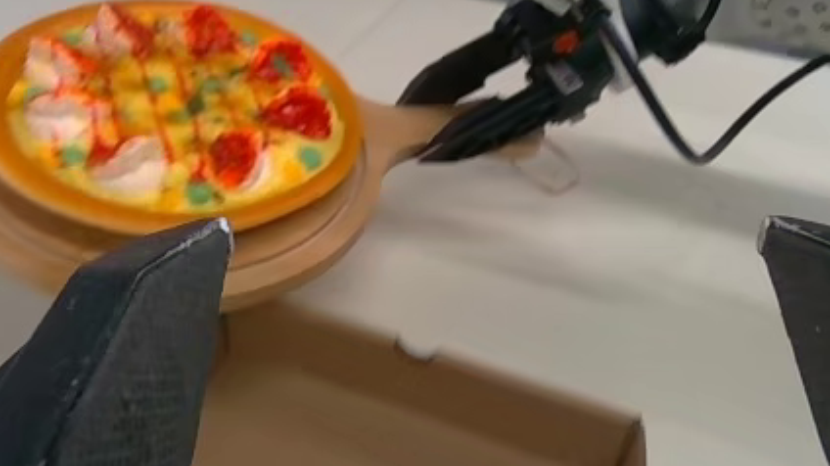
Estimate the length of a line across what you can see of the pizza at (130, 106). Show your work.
Physical span ≈ 13.7 cm
Edges: (9, 100), (341, 118)
Span in the image = √((341 - 9)² + (118 - 100)²) = 332 px
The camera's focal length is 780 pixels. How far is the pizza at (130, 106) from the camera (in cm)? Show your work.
Distance from the camera = focal length · physical span / span in the image = 780 · 13.7 / 332 = 32.2 cm
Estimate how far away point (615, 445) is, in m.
0.301
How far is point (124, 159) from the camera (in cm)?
29.6
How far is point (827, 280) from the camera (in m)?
0.086
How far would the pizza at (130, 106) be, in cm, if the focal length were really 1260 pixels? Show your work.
Distance from the camera = focal length · physical span / span in the image = 1260 · 13.7 / 332 = 52.0 cm
